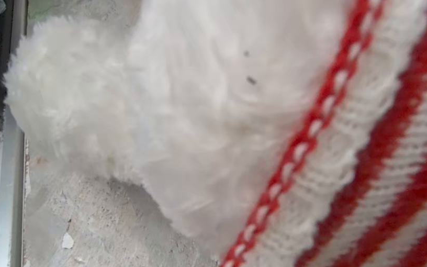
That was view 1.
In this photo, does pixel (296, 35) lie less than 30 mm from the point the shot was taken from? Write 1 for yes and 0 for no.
0
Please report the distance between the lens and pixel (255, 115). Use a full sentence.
Relative to the camera, pixel (255, 115) sits at a depth of 66 mm.
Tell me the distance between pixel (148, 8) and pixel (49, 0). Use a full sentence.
Going straight from pixel (148, 8) to pixel (49, 0) covers 287 mm.
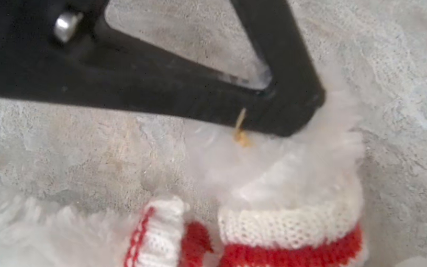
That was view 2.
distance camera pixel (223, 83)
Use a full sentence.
The scene depth at pixel (223, 83) is 91 mm.
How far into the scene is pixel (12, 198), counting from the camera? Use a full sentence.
Along the camera's viewing axis, pixel (12, 198) is 105 mm out.
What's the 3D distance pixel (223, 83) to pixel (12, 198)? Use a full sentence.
The direct distance between pixel (223, 83) and pixel (12, 198) works out to 72 mm.
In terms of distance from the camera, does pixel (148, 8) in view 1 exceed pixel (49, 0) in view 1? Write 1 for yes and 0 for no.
0
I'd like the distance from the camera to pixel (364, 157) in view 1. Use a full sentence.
The distance from the camera to pixel (364, 157) in view 1 is 64 mm.
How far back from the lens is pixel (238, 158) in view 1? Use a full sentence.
Pixel (238, 158) in view 1 sits 70 mm from the camera.
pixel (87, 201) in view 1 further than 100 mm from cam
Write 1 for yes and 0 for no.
1
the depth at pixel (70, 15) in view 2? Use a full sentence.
Pixel (70, 15) in view 2 is at a depth of 67 mm.
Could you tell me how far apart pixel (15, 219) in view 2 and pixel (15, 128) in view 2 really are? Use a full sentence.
The distance of pixel (15, 219) in view 2 from pixel (15, 128) in view 2 is about 141 mm.
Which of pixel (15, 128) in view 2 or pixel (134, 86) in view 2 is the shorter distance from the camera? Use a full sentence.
Comparing pixel (15, 128) in view 2 with pixel (134, 86) in view 2, the nearer to the camera is pixel (134, 86) in view 2.
